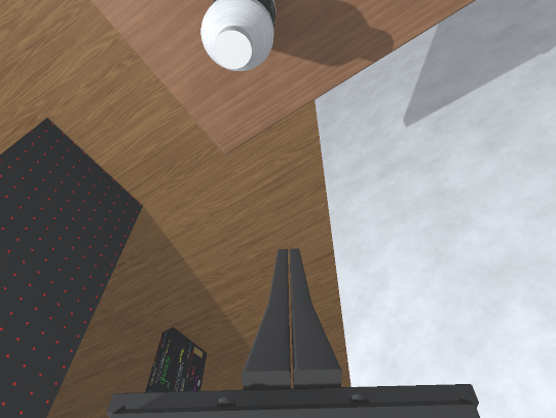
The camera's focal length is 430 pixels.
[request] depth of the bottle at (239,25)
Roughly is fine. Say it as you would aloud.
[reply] Thirteen inches.
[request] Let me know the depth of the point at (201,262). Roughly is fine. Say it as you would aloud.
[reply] Seventy-seven inches.
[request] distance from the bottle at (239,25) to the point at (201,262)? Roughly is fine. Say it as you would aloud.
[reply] Sixty-six inches.
